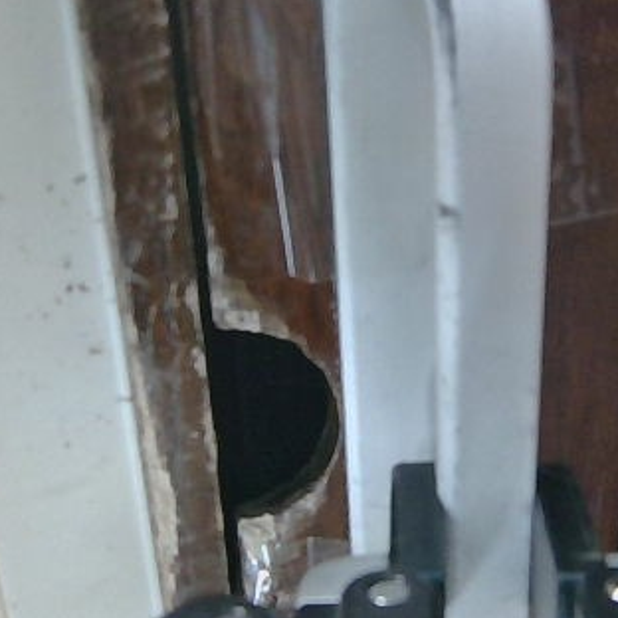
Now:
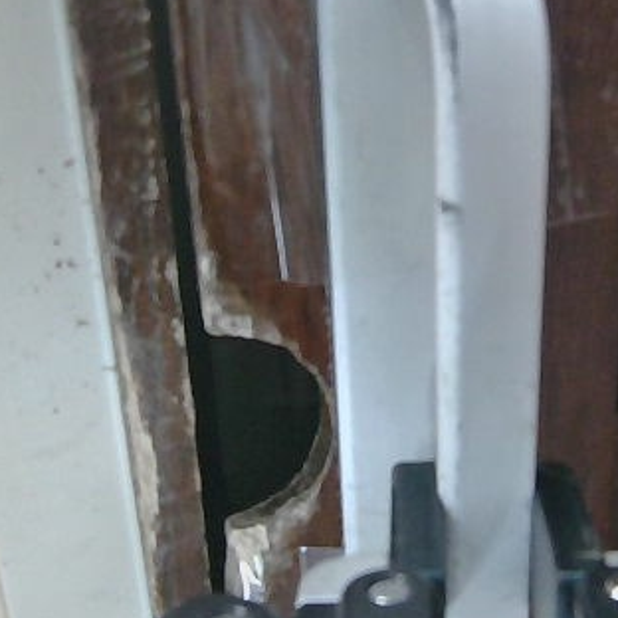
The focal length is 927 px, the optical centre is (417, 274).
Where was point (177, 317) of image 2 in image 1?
[197, 346]
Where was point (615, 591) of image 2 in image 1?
on the gripper
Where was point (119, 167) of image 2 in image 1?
[135, 184]
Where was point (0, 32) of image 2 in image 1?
[4, 37]
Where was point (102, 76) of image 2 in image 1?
[115, 85]
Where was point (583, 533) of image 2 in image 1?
on the gripper
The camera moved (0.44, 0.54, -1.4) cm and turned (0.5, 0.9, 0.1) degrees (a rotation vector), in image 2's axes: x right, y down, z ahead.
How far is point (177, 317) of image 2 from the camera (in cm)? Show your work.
Match in image 1: (197, 346)
Lens distortion: small
Corrected for the turn = (197, 346) rotated by (-0.5, -0.9, -0.1) degrees = (182, 355)
Shift in y = 355 - 317 = 38 px
Pixels from centre = 355 - 274 = 81 px
Depth = (focal length * move down - pixels from centre * move ahead) / shift = (927 * 0.54 - 81 * (-1.4)) / 38 = (500.58 - (-113.4)) / 38 = 613.98 / 38 = 16.2 cm
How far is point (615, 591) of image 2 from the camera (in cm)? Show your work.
Match in image 1: it moves with the camera, so can't triangulate
Depth by eye ~ 10.9 cm
